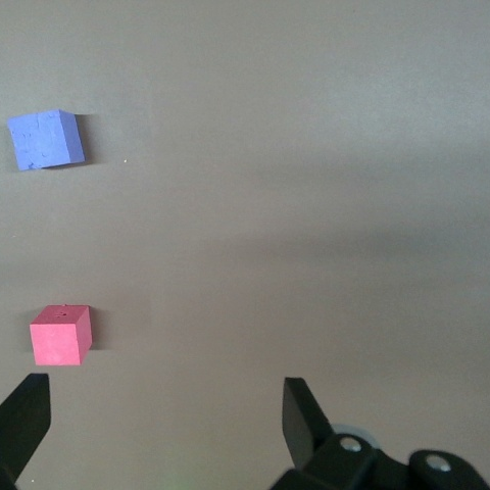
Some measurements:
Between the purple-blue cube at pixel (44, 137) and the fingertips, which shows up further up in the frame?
the purple-blue cube at pixel (44, 137)
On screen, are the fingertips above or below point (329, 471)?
above
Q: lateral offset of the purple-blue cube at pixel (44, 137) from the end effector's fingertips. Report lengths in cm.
15.7 to the left
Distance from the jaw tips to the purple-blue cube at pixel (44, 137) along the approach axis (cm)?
29.6
